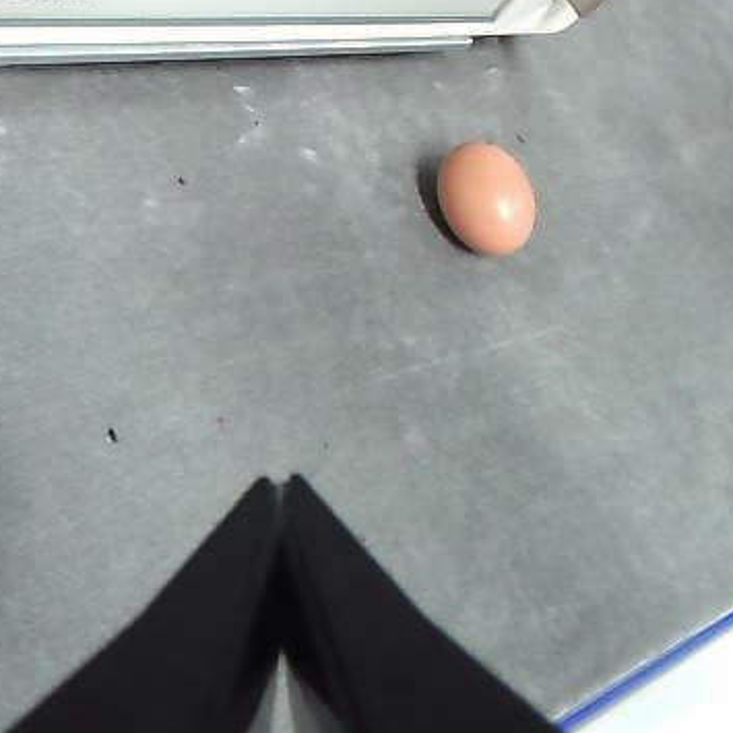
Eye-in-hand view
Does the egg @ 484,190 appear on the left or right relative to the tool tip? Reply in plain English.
Relative to the end effector, the egg @ 484,190 falls on the right.

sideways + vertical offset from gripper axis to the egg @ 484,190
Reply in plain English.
To center the egg @ 484,190 on the tool axis, the gripper moves 9.6 cm to the right and 4.9 cm down.

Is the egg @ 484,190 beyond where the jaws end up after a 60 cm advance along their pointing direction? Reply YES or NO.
NO.

